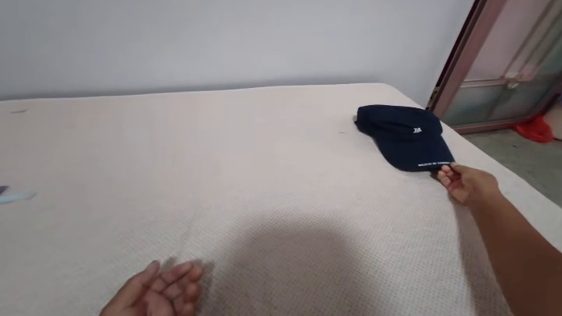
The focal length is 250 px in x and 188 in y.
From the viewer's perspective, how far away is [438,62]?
808 millimetres

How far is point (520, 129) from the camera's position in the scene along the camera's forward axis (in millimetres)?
1191

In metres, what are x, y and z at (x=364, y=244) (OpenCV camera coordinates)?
(0.125, 0.163, 0.399)

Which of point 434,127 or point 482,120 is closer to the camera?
point 434,127

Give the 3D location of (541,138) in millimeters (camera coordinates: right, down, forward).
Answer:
(1391, -124, 1164)

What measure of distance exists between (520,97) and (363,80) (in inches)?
35.98

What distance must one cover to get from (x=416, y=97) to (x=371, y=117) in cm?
60.5

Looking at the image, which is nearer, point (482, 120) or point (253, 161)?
point (253, 161)

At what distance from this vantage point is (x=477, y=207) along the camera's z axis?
360 millimetres

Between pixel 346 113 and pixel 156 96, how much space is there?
0.51m

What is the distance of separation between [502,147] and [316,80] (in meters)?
1.10

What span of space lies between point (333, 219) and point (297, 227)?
0.06 metres

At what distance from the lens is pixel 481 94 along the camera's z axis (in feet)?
3.30

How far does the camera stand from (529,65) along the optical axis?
2.815ft

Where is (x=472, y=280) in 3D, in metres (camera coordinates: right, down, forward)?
(0.253, 0.209, 0.356)

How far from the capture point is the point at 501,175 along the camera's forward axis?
0.48m

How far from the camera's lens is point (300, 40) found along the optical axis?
0.68 m

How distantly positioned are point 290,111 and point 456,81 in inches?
29.58

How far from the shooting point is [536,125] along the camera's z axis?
116.9 cm

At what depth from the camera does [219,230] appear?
1.419 ft
